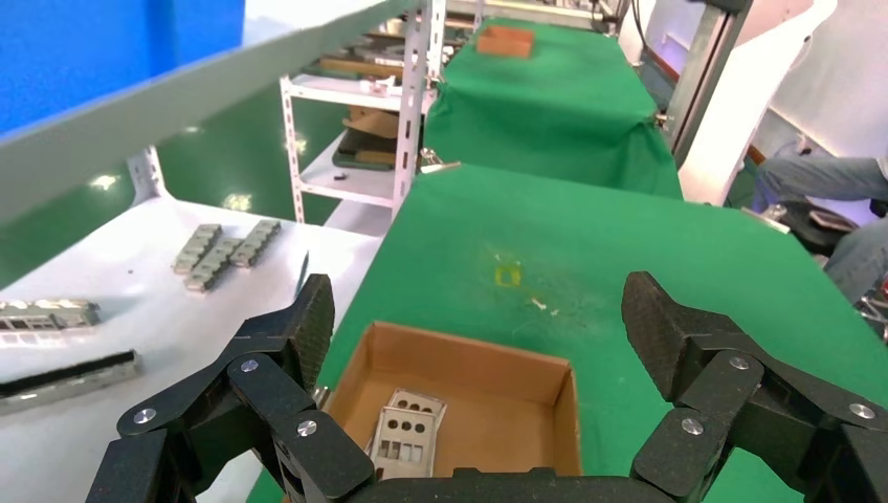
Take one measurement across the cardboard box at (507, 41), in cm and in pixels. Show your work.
Actual size: about 17.8 cm
Endpoints: (479, 37), (532, 45)
Size in the image = sqrt((532 - 479)^2 + (45 - 37)^2) = 54 px
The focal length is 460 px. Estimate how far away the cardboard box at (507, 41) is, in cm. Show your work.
Depth = focal length * actual size / size in the image = 460 * 17.8 / 54 = 151.6 cm
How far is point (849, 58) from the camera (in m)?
2.446
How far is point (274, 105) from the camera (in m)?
2.920
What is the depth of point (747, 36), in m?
1.493
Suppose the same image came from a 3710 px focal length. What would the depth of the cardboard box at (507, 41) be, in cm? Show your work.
Depth = focal length * actual size / size in the image = 3710 * 17.8 / 54 = 1222.9 cm
